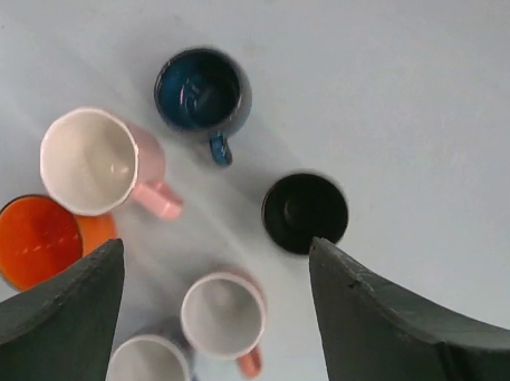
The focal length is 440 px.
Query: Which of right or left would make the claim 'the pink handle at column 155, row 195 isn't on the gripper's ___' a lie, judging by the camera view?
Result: left
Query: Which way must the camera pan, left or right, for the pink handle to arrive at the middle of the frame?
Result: left
